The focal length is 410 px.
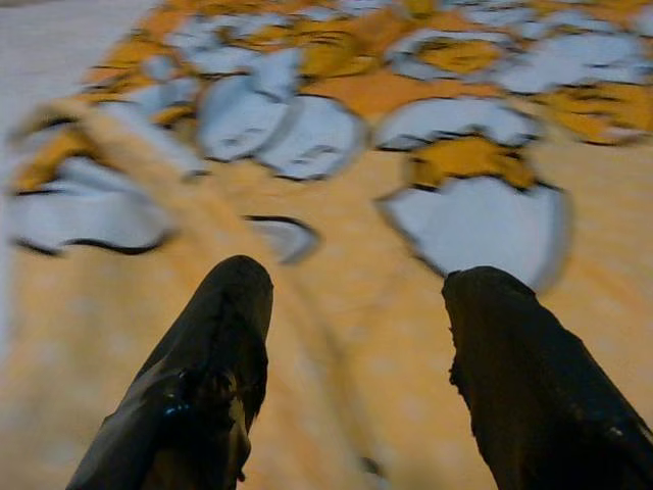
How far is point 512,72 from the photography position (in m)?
0.46

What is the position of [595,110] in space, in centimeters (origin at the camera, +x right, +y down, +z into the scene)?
(24.9, -12.2, 38.2)

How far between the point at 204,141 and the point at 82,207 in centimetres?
14.8

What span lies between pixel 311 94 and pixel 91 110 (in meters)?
0.22

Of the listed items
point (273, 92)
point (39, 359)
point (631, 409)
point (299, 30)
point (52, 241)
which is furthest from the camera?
point (299, 30)

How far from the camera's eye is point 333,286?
257 millimetres

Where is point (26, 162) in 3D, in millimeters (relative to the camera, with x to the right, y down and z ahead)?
(-217, -59, 301)

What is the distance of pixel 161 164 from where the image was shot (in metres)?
0.27

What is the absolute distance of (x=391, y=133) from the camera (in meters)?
0.38

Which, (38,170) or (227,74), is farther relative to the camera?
(227,74)

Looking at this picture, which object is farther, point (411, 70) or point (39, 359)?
point (411, 70)

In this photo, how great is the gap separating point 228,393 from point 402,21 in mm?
667

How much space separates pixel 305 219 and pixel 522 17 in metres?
0.55

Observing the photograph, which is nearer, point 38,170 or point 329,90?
point 38,170

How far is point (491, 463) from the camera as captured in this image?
0.251 feet

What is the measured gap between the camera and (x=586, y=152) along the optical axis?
336mm

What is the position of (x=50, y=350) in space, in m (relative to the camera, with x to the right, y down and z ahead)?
(-0.126, 0.049, 0.191)

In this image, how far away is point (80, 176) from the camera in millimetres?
288

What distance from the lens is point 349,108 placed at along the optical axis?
0.42 meters

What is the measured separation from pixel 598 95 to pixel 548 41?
167mm

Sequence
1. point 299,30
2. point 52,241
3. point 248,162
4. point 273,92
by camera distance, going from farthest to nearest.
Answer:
point 299,30
point 273,92
point 248,162
point 52,241

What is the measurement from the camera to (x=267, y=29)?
663mm

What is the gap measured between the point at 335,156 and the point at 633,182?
22.8 cm
